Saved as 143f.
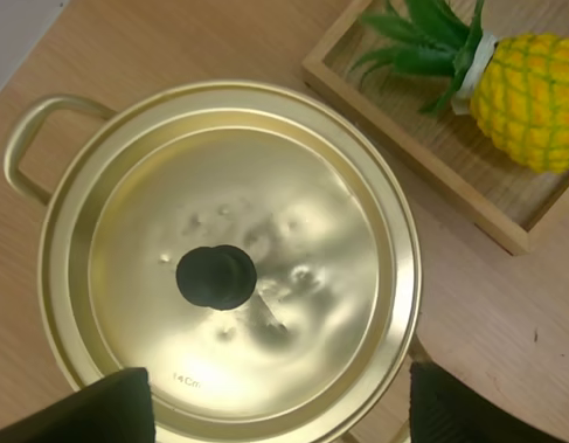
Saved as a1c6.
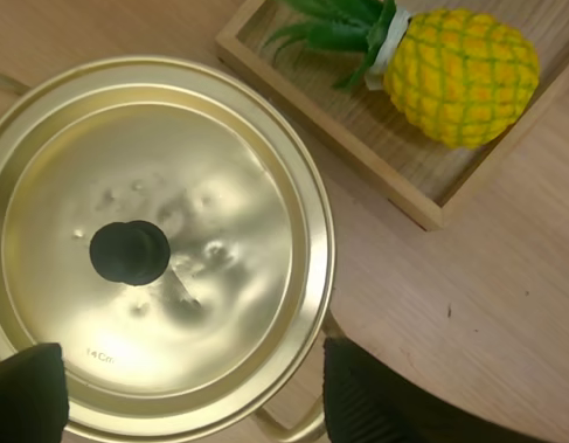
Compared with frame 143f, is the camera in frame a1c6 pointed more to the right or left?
right

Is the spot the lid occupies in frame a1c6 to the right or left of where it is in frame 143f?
left

